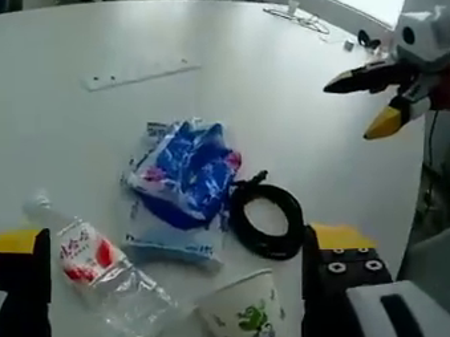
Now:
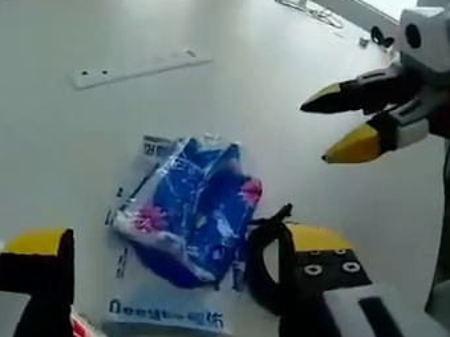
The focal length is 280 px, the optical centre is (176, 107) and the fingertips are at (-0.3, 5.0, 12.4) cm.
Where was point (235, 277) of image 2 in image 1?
[222, 222]
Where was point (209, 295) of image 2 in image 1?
[201, 233]
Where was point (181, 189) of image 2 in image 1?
[177, 156]
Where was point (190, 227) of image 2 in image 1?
[184, 183]
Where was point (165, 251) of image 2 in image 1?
[167, 200]
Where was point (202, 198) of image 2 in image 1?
[193, 161]
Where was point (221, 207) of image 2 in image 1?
[208, 170]
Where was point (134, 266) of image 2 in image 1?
[143, 212]
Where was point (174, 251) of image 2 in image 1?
[173, 197]
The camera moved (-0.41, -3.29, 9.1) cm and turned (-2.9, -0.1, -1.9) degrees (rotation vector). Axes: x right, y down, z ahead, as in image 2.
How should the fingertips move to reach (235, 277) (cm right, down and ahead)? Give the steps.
Same point in image 1: (222, 222)
Lens distortion: too large to triangulate
Estimated depth ≈ 20.7 cm
Right of the camera ≈ 5.2 cm
Down from the camera ≈ 14.8 cm
From the fingertips = (right, down, depth) − fingertips = (5.2, 14.8, 20.7) − (-0.3, 5.0, 12.4) = (5.5, 9.8, 8.3) cm
If I closed now, would that point be between the fingertips? no
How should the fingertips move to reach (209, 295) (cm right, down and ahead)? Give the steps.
Same point in image 1: (201, 233)
Lens distortion: too large to triangulate
Estimated depth ≈ 19.3 cm
Right of the camera ≈ 2.7 cm
Down from the camera ≈ 15.6 cm
From the fingertips = (right, down, depth) − fingertips = (2.7, 15.6, 19.3) − (-0.3, 5.0, 12.4) = (3.0, 10.6, 6.9) cm
If I closed now, would that point be between the fingertips? no
